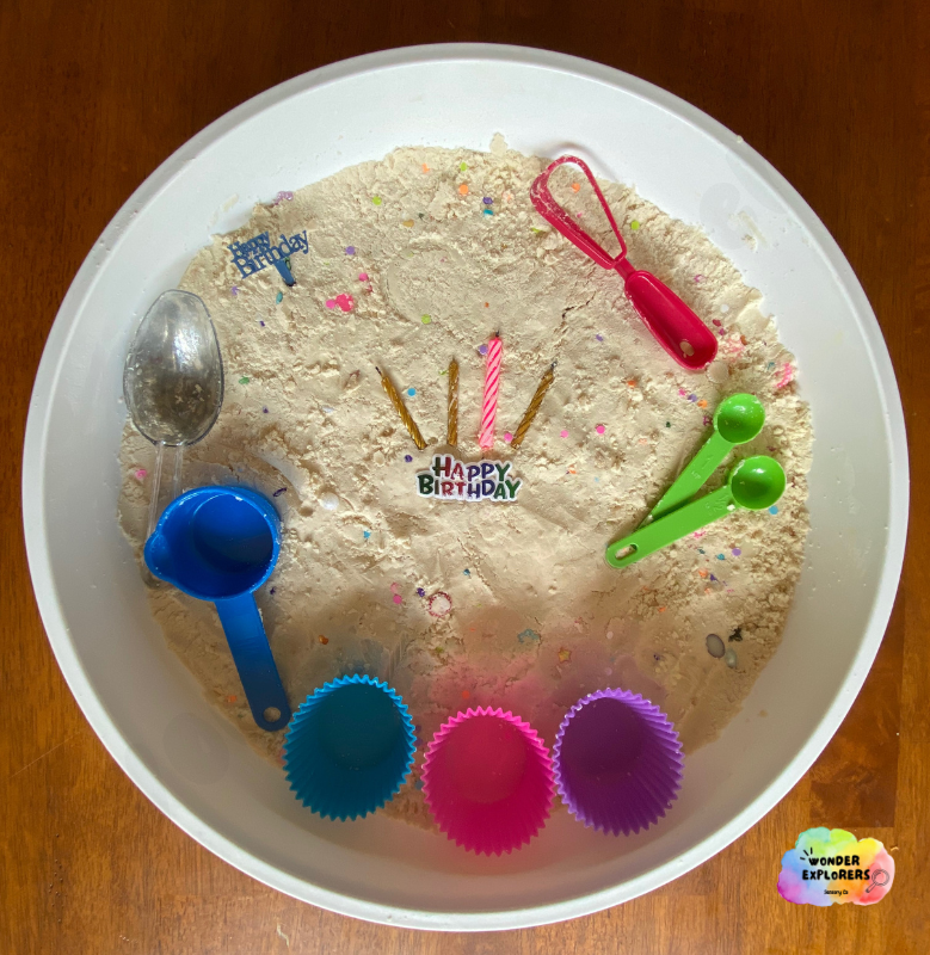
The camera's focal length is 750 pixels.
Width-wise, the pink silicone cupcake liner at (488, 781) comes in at 67 mm.
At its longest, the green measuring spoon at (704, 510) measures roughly 101 mm.
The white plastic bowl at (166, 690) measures 440 mm across.
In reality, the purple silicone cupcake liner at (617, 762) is 74 mm wide.
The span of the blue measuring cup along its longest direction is 129 mm.
